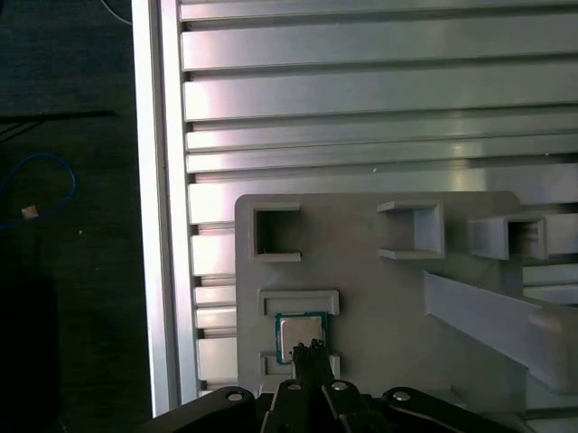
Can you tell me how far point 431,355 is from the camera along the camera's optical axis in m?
0.268

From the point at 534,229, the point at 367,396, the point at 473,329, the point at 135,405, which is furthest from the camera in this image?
the point at 135,405

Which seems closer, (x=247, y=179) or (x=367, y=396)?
(x=367, y=396)

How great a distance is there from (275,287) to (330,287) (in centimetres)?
4.1

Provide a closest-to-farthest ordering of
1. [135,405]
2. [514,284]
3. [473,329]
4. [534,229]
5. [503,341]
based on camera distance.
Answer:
[503,341], [473,329], [534,229], [514,284], [135,405]

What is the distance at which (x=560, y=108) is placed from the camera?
28.0 centimetres

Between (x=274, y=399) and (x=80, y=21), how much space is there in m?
1.415

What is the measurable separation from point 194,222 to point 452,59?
24.0 cm

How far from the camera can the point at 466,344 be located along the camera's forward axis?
269 millimetres

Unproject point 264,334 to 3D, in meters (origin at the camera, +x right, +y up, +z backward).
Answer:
(-0.019, -0.085, -0.266)

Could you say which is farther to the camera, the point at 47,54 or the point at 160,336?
the point at 47,54

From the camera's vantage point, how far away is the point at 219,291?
27.4 centimetres

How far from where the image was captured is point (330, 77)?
27.8 centimetres

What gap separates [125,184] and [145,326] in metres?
0.450

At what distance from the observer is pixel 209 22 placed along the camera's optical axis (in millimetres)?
279

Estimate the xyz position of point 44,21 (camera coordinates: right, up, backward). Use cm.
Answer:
(-78.8, 64.5, -113.8)

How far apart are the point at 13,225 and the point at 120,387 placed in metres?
0.616

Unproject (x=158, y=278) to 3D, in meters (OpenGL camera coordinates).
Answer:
(-0.100, -0.044, -0.273)

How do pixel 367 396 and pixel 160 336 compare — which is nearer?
pixel 367 396

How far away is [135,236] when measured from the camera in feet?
3.675

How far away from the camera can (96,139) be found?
1132mm

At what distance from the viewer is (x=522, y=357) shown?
162mm

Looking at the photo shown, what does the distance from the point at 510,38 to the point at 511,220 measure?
0.507 ft
